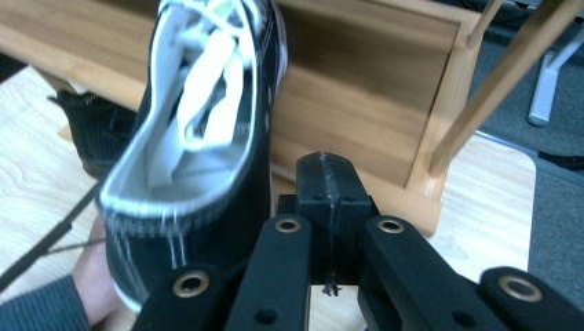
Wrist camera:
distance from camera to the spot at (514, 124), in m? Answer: 1.191 meters
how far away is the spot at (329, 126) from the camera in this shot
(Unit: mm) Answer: 206 millimeters
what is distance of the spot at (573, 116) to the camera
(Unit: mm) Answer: 1213 millimeters
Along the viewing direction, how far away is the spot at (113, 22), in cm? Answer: 27.2 centimeters
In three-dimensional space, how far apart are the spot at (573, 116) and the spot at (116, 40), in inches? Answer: 63.7 inches
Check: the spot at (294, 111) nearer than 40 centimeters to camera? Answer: yes
